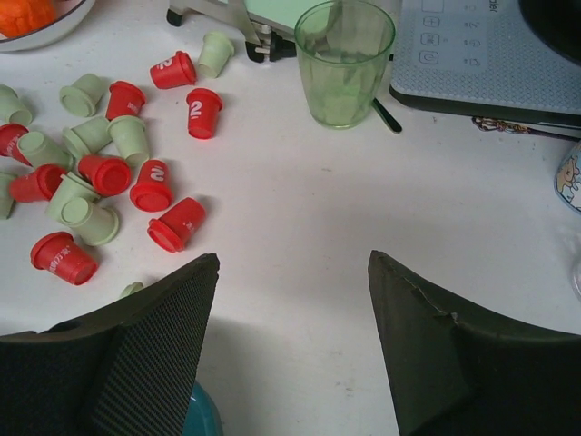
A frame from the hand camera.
From the gripper camera's point of view, where exactly is the cup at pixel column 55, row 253? Please answer with x, y, z in centimeters using the axes x right, y down, z forward.
Answer:
(-19.2, 2.7, 28.6)
